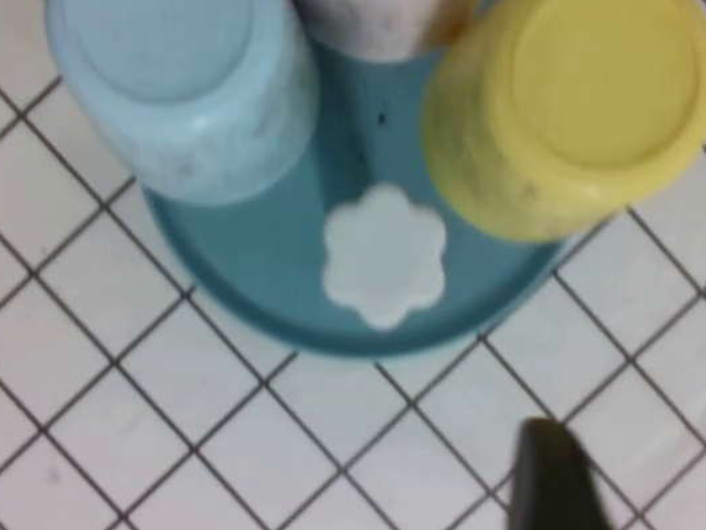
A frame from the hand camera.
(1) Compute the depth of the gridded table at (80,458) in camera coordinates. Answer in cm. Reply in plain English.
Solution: It's 34.4 centimetres away.
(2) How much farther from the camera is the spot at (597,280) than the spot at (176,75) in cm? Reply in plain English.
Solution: My estimate is 14.5 centimetres.
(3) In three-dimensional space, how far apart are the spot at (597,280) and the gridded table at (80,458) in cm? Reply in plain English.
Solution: I get 23.1 centimetres.
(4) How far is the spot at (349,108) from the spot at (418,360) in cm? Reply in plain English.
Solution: Around 11.0 centimetres.
